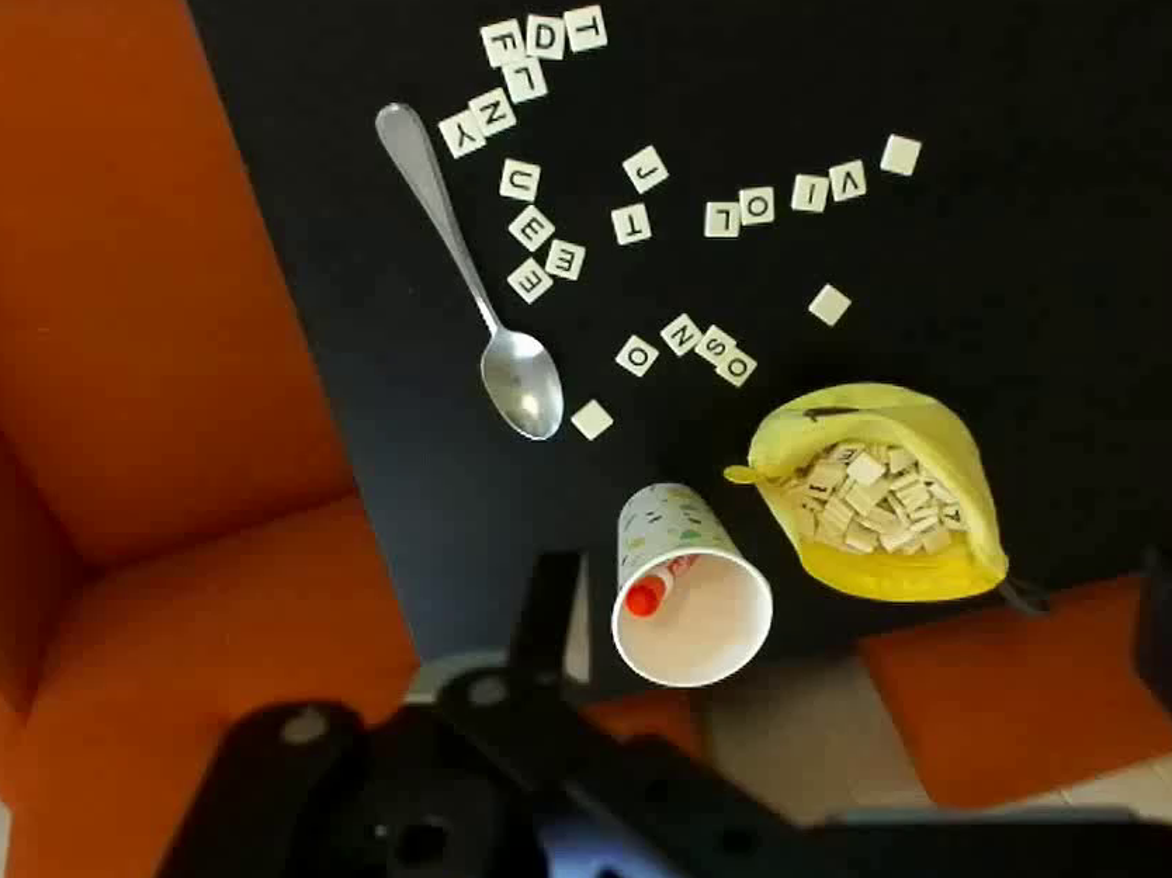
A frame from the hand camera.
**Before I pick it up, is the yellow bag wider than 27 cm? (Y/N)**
N

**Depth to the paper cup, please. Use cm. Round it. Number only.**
61

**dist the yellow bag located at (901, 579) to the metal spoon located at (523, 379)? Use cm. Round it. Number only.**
27

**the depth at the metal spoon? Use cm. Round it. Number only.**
59

